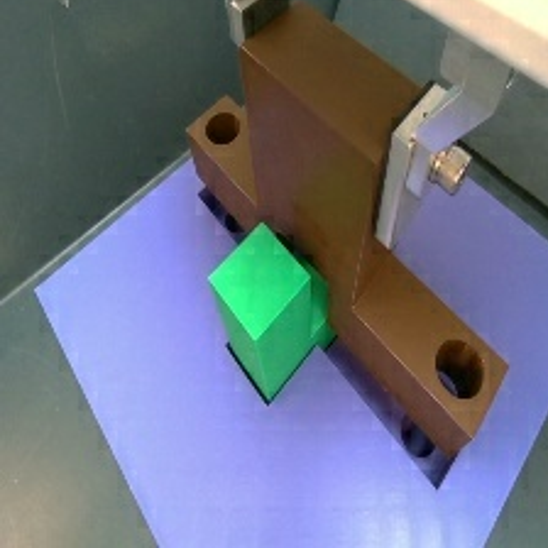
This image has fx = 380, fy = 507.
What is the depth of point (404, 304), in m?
0.171
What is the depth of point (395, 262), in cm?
18.0
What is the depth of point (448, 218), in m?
0.234
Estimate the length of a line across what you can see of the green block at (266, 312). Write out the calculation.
Actual size ~ 5.7 cm
Edges: (223, 263), (304, 355)
Size in the image = sqrt((304 - 223)**2 + (355 - 263)**2) = 123 px
